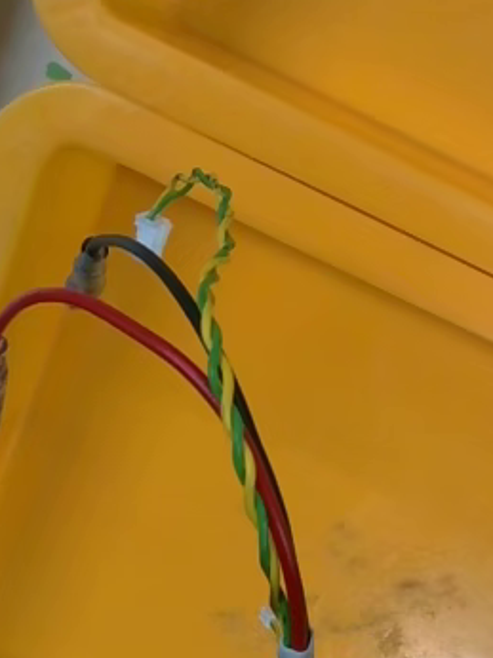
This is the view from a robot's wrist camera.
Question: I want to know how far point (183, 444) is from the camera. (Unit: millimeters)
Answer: 279 mm

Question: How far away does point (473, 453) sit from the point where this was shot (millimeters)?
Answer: 268 mm

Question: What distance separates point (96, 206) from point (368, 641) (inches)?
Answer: 7.9 in

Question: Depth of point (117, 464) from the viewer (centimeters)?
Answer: 28.5 cm

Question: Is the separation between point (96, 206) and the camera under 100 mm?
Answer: no

